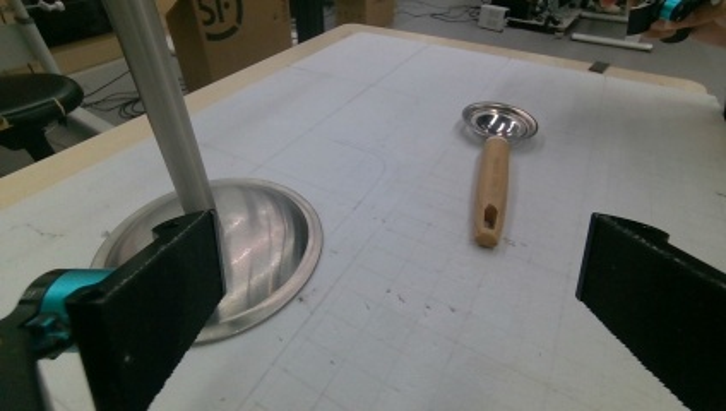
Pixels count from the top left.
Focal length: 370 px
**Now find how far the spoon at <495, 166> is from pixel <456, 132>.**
Estimated: 9.2 centimetres.

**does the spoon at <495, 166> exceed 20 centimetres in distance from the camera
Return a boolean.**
true

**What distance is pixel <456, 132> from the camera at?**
38.5 centimetres, roughly.

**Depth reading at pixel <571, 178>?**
Close to 32.2 centimetres.

